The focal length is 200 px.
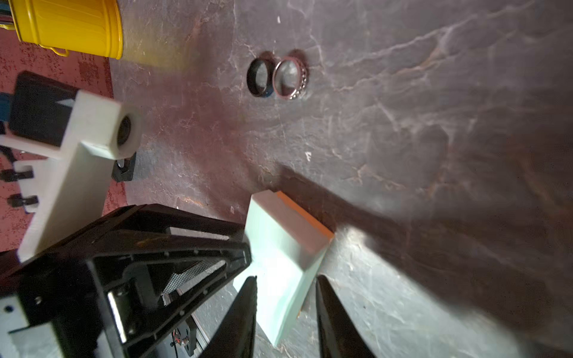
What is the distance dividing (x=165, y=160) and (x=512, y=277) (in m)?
0.342

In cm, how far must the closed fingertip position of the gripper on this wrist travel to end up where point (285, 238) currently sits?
2.3

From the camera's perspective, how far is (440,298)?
0.294 ft

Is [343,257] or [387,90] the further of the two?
[343,257]

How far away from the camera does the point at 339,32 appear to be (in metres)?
0.100

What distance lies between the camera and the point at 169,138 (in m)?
0.271

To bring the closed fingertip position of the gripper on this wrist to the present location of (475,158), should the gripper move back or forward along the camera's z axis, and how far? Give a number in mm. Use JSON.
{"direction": "back", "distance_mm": 20}

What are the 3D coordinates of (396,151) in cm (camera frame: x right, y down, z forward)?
(5.2, -1.0, 9.2)

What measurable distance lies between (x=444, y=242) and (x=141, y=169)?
461mm

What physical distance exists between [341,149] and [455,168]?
0.049 meters

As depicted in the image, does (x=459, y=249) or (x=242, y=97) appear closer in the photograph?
(x=459, y=249)

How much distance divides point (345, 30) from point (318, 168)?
67 mm

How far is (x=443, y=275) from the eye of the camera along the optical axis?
8.7 cm

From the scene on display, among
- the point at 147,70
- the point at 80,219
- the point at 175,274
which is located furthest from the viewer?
the point at 147,70

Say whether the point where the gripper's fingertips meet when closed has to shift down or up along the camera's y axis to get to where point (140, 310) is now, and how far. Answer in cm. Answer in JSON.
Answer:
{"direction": "down", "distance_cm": 2.0}

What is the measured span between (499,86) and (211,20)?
0.625 ft

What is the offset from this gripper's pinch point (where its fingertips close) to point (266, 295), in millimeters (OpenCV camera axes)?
(-11, 19, 31)

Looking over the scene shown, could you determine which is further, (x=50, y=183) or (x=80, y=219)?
(x=80, y=219)

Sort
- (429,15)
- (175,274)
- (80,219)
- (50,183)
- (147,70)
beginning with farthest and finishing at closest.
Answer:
(147,70) > (175,274) > (80,219) > (50,183) > (429,15)

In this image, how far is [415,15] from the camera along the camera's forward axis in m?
0.080

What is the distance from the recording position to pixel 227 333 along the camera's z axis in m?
0.064

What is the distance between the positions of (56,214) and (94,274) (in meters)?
0.038

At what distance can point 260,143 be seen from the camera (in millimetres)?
152

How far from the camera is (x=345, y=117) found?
10.5cm

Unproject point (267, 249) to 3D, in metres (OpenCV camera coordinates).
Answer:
(-0.009, 0.041, 0.121)

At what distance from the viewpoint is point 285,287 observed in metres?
0.113

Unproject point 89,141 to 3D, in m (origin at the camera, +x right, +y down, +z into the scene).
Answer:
(-0.100, -0.016, 0.104)
